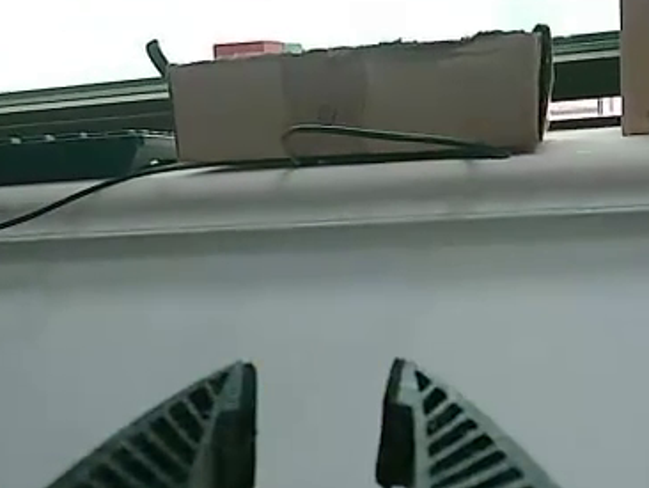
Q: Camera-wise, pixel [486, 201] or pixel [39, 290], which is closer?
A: pixel [486, 201]
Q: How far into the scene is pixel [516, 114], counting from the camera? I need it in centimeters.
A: 36.3 cm
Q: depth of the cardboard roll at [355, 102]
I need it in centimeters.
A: 37.7 cm
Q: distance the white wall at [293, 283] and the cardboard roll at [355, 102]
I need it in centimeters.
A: 10.5 cm
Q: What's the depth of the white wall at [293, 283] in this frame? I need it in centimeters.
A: 42.6 cm
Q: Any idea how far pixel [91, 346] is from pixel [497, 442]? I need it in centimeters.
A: 38.6 cm
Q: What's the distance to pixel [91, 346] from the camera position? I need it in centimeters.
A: 45.7 cm
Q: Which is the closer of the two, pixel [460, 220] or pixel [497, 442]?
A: pixel [497, 442]
